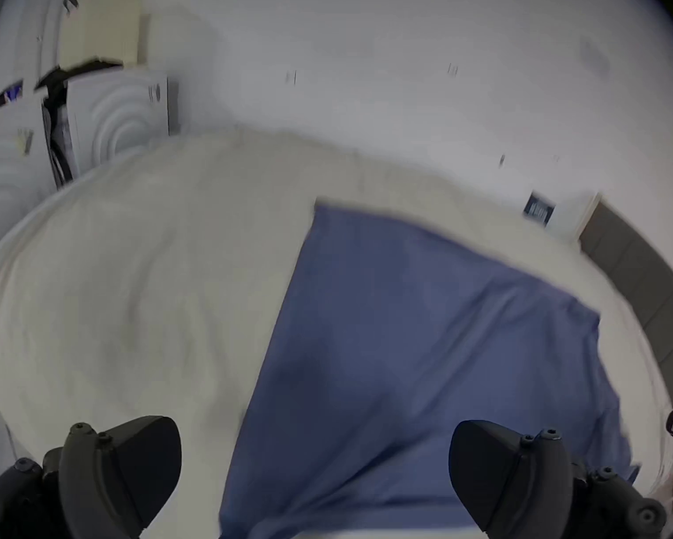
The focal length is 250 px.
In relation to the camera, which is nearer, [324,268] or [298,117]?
[324,268]

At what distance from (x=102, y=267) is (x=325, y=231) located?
0.340m

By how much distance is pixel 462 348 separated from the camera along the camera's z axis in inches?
10.90

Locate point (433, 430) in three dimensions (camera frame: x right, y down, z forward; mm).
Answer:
(95, 147, 192)

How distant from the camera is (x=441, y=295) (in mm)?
343

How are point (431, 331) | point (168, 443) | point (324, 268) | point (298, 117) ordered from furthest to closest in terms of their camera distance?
point (298, 117) → point (324, 268) → point (431, 331) → point (168, 443)

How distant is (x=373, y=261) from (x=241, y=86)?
3.734ft

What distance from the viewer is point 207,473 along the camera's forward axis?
12.7 cm

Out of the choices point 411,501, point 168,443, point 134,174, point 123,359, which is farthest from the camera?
point 134,174

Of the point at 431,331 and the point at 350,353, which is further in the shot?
the point at 431,331

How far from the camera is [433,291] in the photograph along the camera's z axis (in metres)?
0.345

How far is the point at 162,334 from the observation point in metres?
0.205

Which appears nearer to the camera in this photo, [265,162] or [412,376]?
[412,376]

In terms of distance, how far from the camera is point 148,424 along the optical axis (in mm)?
54

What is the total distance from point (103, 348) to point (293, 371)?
0.665 ft

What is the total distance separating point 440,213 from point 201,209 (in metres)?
0.527

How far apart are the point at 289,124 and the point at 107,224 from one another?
0.941 m

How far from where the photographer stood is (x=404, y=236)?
1.450 feet

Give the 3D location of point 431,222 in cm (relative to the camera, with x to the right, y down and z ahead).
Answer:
(21.1, -10.7, 52.9)

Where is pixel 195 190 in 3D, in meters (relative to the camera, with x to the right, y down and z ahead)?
(-0.273, -0.163, 0.430)

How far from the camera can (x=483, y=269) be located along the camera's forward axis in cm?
43.3

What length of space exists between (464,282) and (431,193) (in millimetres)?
435

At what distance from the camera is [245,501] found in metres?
0.119
